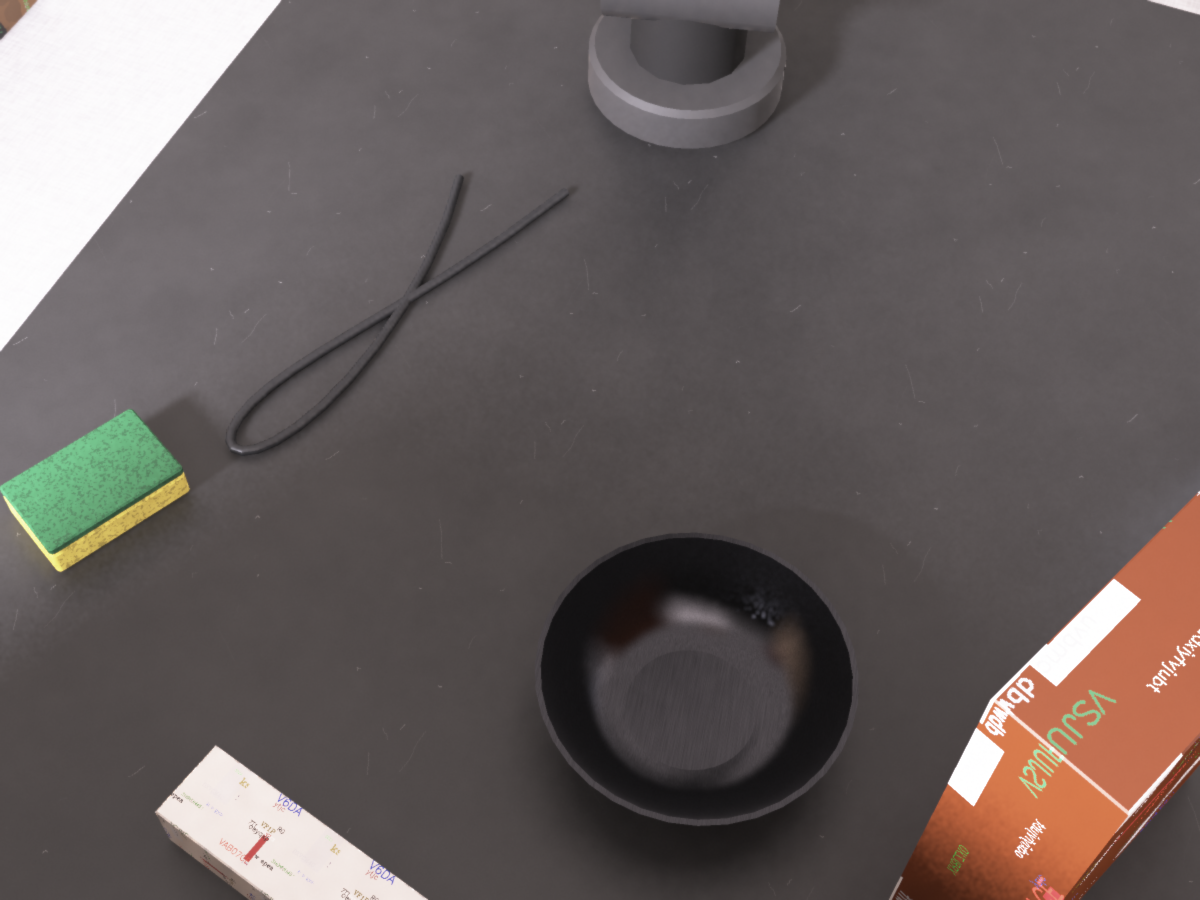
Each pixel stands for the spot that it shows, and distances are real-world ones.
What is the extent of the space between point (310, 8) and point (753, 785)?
0.663m

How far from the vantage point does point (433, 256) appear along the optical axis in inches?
40.11

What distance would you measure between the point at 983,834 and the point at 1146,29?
2.513 ft

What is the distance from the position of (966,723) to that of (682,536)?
0.180m

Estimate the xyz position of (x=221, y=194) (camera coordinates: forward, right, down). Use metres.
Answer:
(1.051, -0.248, -0.168)

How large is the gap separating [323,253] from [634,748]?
0.392m

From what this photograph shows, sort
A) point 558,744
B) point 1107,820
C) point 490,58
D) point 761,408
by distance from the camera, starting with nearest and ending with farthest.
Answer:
point 1107,820 < point 558,744 < point 761,408 < point 490,58

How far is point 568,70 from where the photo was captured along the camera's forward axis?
44.31 inches

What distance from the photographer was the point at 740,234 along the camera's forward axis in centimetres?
104.2

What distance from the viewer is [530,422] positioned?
0.953m

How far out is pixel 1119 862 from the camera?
807 millimetres

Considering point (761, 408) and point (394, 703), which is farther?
point (761, 408)

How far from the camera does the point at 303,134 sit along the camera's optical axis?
108.4 cm

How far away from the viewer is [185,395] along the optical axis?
3.145 ft

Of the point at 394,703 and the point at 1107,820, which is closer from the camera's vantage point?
the point at 1107,820

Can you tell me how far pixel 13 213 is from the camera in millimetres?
2154

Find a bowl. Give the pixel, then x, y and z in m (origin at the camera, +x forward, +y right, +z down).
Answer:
(696,679), at (0.855, 0.051, 0.122)

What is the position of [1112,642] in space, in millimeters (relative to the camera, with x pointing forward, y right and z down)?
(549, 175, 66)
